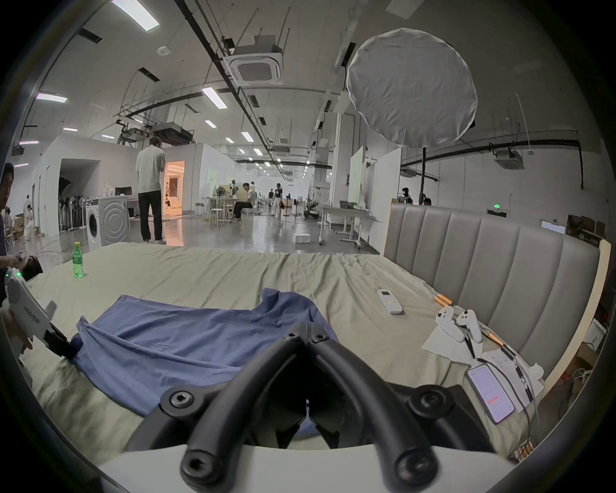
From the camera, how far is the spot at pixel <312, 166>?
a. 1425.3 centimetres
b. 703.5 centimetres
b.
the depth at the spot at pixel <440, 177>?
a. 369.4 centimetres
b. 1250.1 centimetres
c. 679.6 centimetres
c.
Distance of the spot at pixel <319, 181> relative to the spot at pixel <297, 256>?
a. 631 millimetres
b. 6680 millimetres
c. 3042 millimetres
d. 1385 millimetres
b.
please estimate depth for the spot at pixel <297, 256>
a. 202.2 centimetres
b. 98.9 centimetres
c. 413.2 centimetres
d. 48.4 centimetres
b.
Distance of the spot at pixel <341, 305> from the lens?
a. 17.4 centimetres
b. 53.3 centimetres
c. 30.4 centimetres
b.
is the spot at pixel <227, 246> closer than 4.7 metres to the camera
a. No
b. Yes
b.
